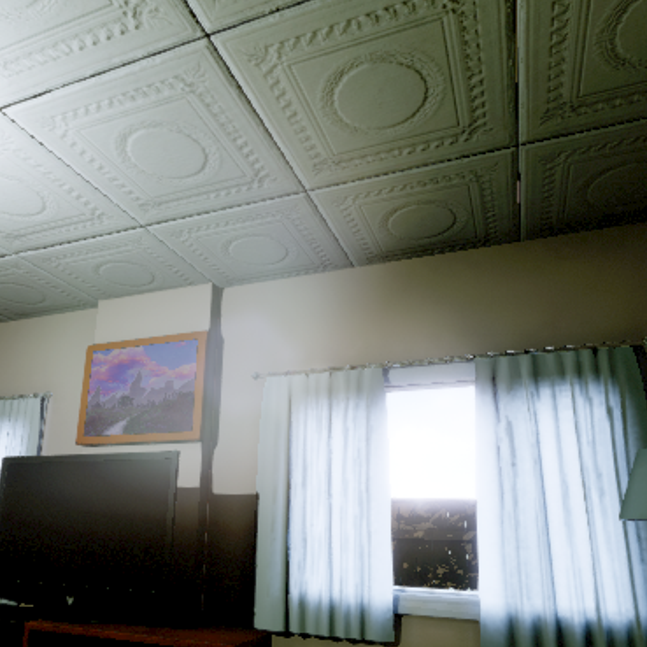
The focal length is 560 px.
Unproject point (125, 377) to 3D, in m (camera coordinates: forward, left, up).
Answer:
(3.87, 1.41, -0.39)

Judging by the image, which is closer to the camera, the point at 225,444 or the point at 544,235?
the point at 544,235

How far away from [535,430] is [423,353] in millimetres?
767

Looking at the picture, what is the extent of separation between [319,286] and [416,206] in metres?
0.95

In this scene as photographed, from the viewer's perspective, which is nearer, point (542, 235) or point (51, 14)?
point (51, 14)

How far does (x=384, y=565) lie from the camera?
3.00 meters

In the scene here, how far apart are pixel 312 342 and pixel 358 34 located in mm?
1955

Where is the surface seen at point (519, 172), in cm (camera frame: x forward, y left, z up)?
(284, -92, 70)

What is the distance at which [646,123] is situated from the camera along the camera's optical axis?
255 centimetres

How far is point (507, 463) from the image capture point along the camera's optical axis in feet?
9.86

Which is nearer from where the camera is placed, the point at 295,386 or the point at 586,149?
the point at 586,149

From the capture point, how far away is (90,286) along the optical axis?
4017mm

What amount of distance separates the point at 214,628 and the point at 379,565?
37.9 inches

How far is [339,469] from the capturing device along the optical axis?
3.28 m

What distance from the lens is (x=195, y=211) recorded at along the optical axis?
3.11 m

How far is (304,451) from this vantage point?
337 cm

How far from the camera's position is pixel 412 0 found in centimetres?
198

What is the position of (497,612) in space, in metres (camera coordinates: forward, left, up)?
(2.75, -0.87, -1.47)

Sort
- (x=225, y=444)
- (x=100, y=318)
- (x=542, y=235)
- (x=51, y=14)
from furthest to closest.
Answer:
(x=100, y=318), (x=225, y=444), (x=542, y=235), (x=51, y=14)

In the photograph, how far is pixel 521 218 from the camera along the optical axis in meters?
3.23

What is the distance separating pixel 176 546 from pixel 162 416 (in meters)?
0.85

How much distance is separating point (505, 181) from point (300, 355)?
1.57 metres

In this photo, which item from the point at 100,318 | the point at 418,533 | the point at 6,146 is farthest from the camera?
the point at 418,533
